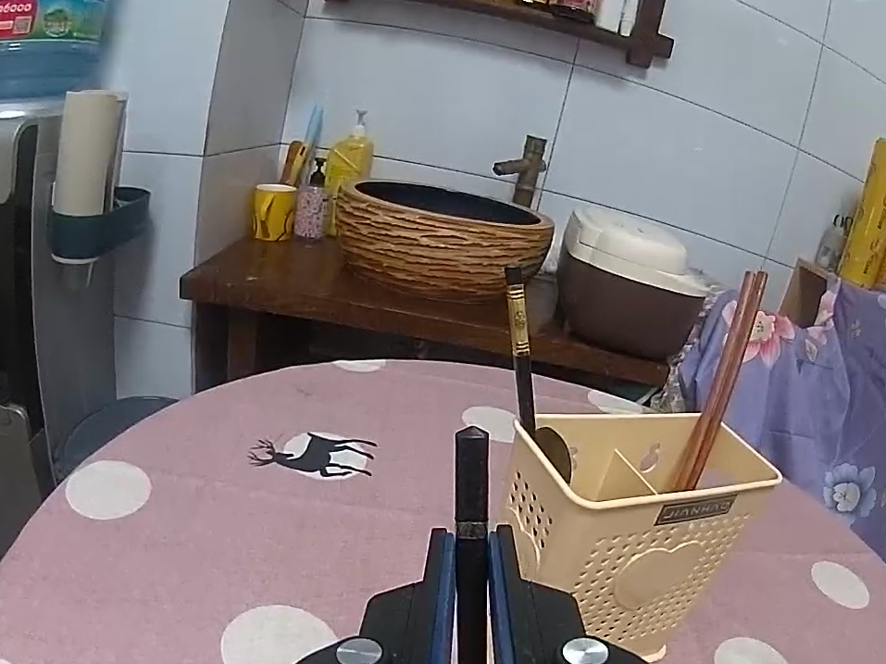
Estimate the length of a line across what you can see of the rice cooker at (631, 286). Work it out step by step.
Physical size ~ 23.1 cm
Opposite edges: (558, 263), (701, 308)
Size in the image = sqrt((701 - 558)**2 + (308 - 263)**2) = 150 px
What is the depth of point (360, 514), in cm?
41.7
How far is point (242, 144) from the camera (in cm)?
89.9
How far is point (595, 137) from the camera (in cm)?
113.8
